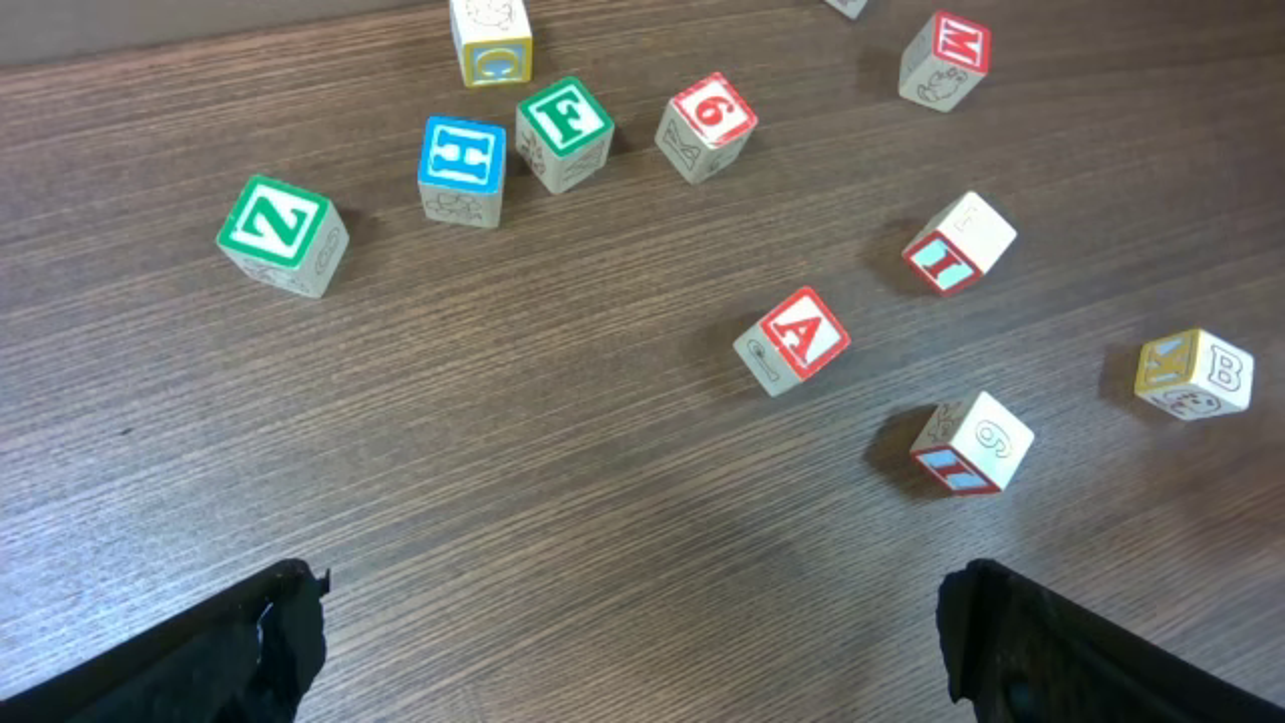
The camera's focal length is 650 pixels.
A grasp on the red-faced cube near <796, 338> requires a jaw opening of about 4.0 cm.
